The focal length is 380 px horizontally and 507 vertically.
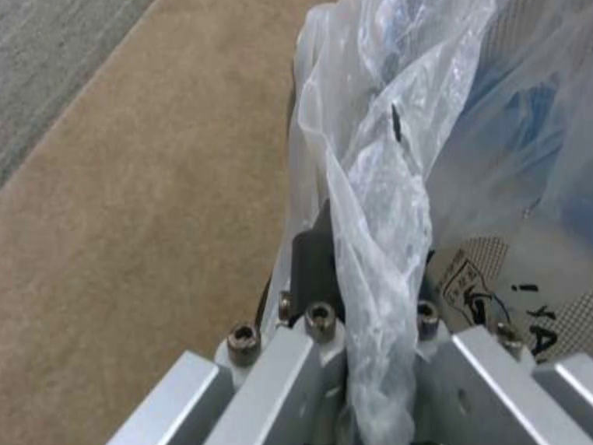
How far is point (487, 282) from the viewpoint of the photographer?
24.5 centimetres

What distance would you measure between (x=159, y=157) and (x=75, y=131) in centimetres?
11.5

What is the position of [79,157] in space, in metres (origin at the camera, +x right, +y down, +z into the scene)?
(-0.266, -0.060, 0.476)

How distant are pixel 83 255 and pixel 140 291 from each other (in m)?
0.07

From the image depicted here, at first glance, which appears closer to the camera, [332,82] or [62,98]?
[332,82]

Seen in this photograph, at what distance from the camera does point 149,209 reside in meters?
0.45

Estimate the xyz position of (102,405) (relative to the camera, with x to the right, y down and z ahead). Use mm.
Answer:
(-178, 127, 353)

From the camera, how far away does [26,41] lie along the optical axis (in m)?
0.57

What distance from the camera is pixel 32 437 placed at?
0.34 m

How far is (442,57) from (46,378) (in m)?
0.40

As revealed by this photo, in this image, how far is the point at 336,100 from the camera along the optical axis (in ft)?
0.42

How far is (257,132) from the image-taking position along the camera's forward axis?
0.51 m

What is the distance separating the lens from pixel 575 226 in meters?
0.20

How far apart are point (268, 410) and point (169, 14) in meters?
0.63

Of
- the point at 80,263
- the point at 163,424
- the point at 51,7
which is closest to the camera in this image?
the point at 163,424

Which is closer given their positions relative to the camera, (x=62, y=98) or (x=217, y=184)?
(x=217, y=184)

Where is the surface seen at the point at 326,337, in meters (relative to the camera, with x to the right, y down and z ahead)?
(0.008, 0.022, 0.098)

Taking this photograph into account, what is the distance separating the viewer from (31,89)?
52.7cm

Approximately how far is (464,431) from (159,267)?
1.255ft

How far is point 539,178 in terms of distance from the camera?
0.20m

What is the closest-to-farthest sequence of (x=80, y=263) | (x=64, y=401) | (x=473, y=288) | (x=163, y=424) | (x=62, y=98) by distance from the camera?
(x=163, y=424) → (x=473, y=288) → (x=64, y=401) → (x=80, y=263) → (x=62, y=98)

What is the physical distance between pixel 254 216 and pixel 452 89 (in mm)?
352

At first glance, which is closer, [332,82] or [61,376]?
[332,82]
